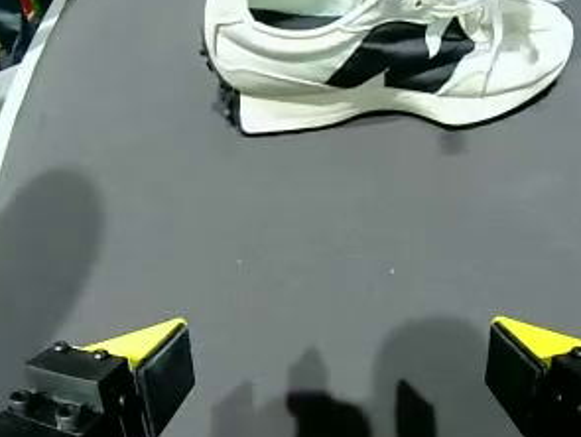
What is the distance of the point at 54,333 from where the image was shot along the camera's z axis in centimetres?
27.1

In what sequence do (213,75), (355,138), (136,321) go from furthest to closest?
(213,75) → (355,138) → (136,321)

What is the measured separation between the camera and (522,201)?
0.846 ft

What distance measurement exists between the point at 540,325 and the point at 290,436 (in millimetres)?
167

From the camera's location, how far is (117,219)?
11.91 inches

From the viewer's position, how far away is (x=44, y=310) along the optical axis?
0.921 feet

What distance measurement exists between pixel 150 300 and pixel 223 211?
0.265ft

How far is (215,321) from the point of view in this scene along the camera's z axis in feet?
0.851

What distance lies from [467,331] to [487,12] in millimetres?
220

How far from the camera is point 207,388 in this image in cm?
24.2

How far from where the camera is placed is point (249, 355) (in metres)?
0.248

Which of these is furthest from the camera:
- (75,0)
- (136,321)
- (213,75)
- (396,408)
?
(75,0)

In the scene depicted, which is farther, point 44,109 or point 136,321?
point 44,109

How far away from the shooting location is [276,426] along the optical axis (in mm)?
227

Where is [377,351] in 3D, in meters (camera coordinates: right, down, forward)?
(0.050, 0.080, 0.236)

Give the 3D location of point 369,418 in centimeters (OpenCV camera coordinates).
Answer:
(4.2, 11.8, 22.1)

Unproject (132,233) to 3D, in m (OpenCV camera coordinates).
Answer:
(-0.117, 0.013, 0.296)

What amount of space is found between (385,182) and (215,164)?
0.125m

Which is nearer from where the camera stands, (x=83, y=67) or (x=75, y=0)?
(x=83, y=67)

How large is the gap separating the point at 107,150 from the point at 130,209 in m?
0.069

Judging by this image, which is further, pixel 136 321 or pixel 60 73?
pixel 60 73

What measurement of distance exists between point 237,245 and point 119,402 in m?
0.203

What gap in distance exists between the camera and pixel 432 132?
292mm
